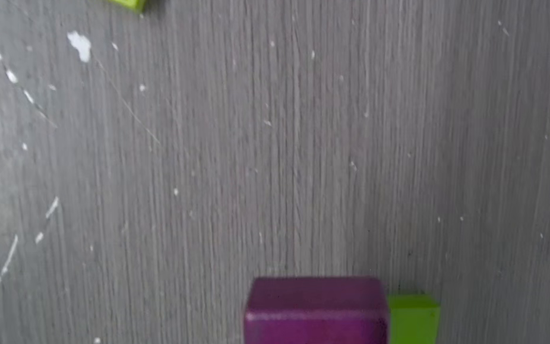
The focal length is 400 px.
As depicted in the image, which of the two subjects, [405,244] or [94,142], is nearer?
[94,142]

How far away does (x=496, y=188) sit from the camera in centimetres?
20.6

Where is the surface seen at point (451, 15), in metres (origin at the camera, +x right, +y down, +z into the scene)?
(0.088, -0.072, 0.187)

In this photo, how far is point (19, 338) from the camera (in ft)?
0.621

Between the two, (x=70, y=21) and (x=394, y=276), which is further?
(x=394, y=276)

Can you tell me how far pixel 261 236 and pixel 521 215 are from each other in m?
0.147

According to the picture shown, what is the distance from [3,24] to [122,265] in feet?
0.335

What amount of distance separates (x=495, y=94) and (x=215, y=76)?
14.2cm

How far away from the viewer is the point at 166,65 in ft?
0.579

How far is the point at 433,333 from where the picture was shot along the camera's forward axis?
0.200 metres

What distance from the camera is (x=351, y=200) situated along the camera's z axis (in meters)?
0.197

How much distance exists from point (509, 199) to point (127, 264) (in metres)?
0.198

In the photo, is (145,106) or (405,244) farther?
(405,244)

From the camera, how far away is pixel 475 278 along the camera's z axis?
8.42 inches

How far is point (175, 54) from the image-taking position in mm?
176

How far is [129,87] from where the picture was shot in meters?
0.176

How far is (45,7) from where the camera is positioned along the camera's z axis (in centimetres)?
16.8

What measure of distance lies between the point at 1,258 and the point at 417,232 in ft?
0.623

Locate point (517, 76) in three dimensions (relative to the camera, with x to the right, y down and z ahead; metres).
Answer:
(0.129, -0.047, 0.197)

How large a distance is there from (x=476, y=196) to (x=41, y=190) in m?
0.207

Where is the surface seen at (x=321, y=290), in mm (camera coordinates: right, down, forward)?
(10, 22, 80)
